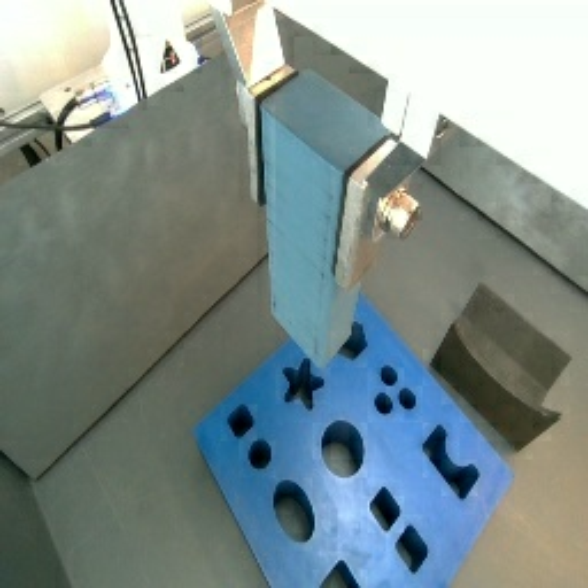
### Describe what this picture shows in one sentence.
A gripper holds a tall pale blue block above a blue board with variously shaped holes, with a dark curved block lying nearby in a grey-walled bin.

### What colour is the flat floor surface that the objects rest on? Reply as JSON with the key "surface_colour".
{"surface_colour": "grey"}

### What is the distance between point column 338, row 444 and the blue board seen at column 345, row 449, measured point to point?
Approx. 0.8 centimeters.

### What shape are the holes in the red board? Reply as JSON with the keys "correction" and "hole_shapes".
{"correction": "The board with holes is blue, not red.", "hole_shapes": ["star", "circles", "oval", "rounded squares", "other shapes"]}

